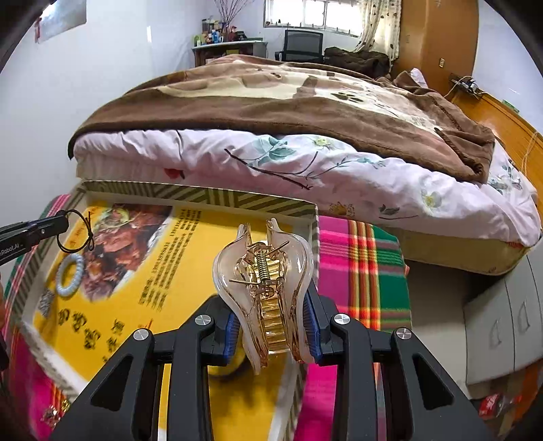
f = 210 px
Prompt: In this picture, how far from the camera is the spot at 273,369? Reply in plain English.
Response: In camera coordinates, the spot at 273,369 has a depth of 4.9 in.

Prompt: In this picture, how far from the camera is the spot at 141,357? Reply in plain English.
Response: In camera coordinates, the spot at 141,357 has a depth of 2.0 in.

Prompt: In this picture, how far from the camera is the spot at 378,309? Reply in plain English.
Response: In camera coordinates, the spot at 378,309 has a depth of 6.1 in.

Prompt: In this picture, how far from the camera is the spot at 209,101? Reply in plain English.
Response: In camera coordinates, the spot at 209,101 has a depth of 22.4 in.

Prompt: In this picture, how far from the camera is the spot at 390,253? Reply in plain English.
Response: In camera coordinates, the spot at 390,253 has a depth of 7.5 in.

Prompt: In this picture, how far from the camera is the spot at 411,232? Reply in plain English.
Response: In camera coordinates, the spot at 411,232 has a depth of 16.3 in.

